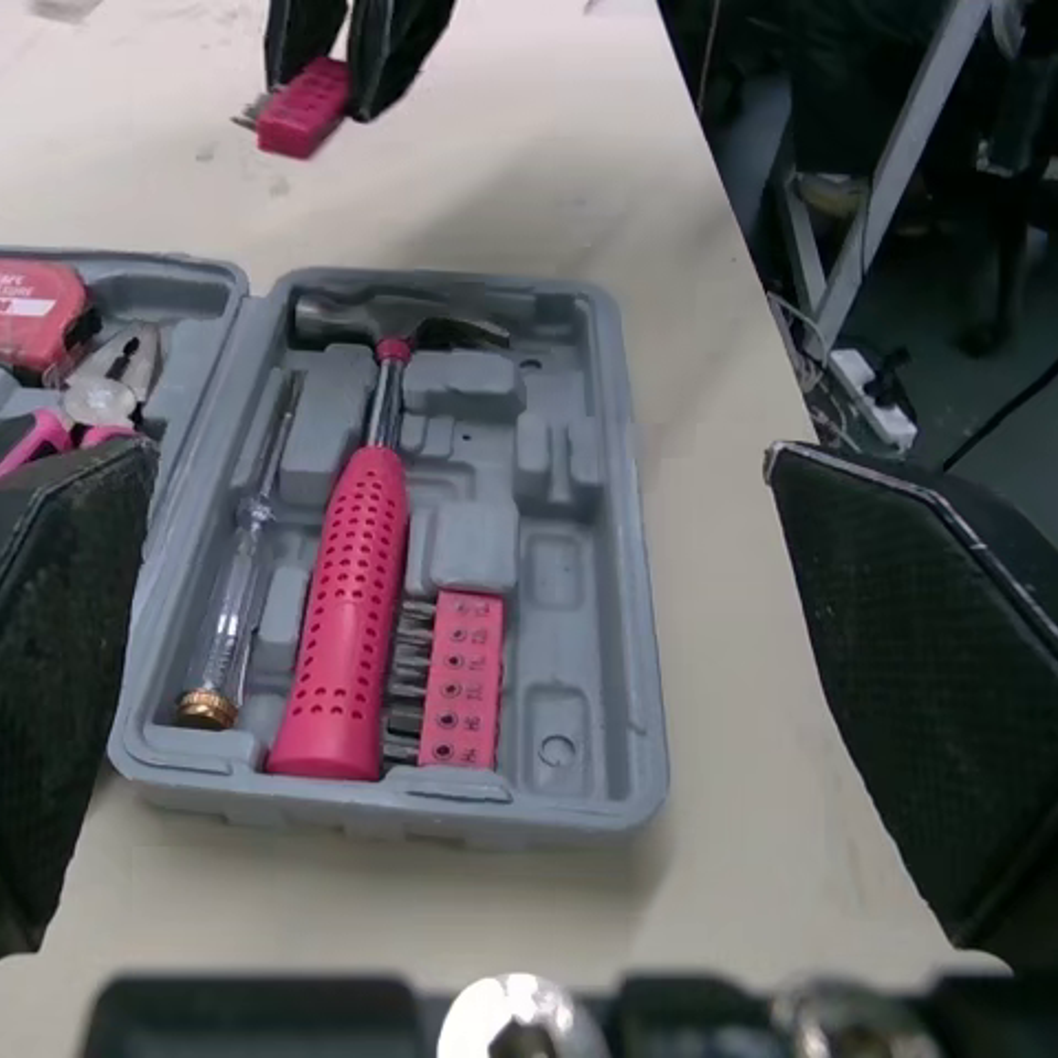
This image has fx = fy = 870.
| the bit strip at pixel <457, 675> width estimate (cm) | 1.6 |
